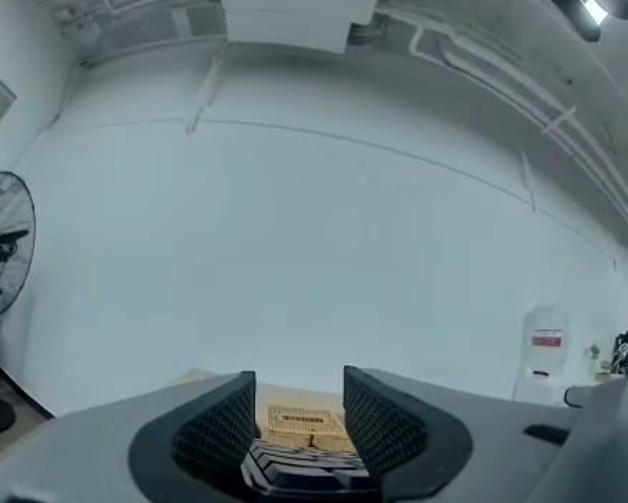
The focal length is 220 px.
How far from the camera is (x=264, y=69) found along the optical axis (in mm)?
1343

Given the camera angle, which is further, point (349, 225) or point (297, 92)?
point (297, 92)

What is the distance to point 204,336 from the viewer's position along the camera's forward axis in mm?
831

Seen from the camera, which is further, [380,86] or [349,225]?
[380,86]

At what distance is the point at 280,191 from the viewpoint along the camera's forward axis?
1.060 metres

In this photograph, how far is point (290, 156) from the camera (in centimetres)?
112.4

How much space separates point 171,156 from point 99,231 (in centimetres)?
58.3

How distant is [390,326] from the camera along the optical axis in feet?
3.184

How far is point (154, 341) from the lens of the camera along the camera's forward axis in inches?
30.77

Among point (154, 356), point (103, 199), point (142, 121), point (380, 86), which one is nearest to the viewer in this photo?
point (154, 356)

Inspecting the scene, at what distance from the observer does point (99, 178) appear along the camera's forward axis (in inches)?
36.54

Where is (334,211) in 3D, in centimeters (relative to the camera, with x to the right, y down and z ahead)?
(10.5, -20.0, 107.5)

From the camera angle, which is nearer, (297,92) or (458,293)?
(458,293)

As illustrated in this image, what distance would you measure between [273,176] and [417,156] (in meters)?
0.917

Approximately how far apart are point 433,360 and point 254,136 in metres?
1.536

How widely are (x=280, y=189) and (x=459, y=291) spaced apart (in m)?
1.100

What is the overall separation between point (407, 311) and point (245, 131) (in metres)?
1.311

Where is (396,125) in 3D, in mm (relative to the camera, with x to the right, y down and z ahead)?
(565, -851, 1331)

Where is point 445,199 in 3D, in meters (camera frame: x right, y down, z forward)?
(0.795, -0.316, 1.215)

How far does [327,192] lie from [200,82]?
4.157ft

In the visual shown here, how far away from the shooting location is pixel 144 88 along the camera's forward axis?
3.772 ft

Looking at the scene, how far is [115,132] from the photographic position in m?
1.022

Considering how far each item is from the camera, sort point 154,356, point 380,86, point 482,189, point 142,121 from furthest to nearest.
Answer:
point 380,86
point 482,189
point 142,121
point 154,356
